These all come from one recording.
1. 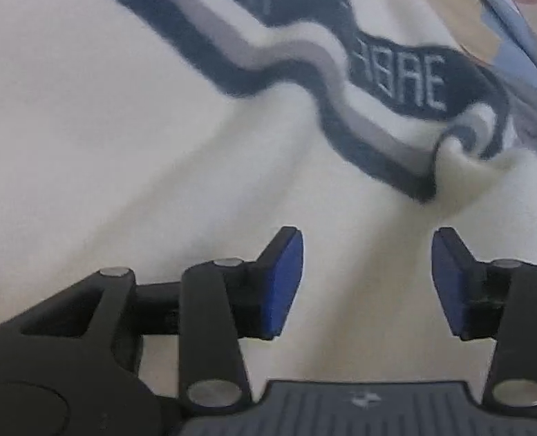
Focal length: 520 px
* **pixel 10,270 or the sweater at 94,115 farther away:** sweater at 94,115
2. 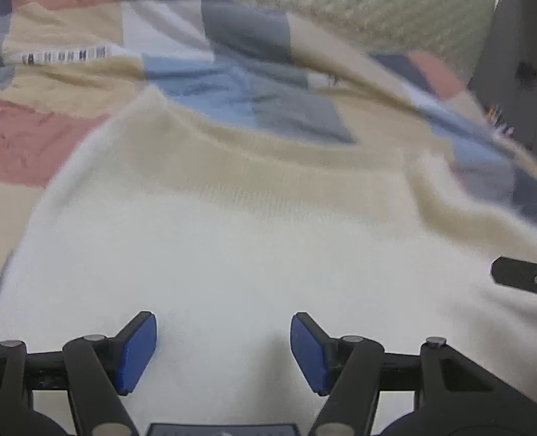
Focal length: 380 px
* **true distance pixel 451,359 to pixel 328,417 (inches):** 1.7
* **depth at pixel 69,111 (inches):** 18.6
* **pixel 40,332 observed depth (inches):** 6.2
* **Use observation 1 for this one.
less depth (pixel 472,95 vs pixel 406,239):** pixel 406,239
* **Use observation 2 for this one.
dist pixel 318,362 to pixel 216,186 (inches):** 9.1
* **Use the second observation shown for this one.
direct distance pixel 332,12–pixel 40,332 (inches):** 46.1
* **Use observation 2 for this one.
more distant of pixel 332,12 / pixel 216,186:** pixel 332,12
